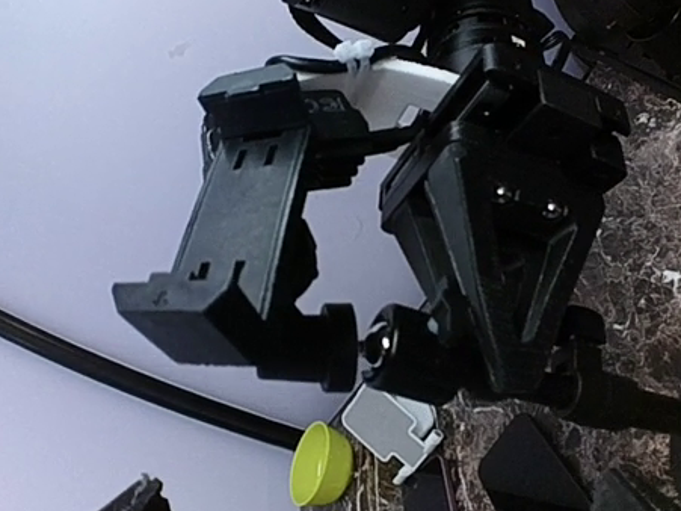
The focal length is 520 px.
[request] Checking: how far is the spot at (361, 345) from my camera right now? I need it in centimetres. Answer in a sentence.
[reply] The estimated depth of the spot at (361, 345) from the camera is 15.3 centimetres.
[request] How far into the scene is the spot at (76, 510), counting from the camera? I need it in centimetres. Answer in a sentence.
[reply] From the lens, the spot at (76, 510) is about 56.7 centimetres away.
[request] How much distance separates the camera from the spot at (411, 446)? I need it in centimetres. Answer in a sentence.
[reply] From where the picture was taken, the spot at (411, 446) is about 48.7 centimetres away.
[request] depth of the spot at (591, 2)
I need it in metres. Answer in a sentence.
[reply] Seen from the camera, the spot at (591, 2) lies at a depth of 0.292 metres.
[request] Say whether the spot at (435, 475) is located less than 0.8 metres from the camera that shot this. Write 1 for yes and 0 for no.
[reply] 1
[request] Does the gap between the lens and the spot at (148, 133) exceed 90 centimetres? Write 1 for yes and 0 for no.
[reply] 0
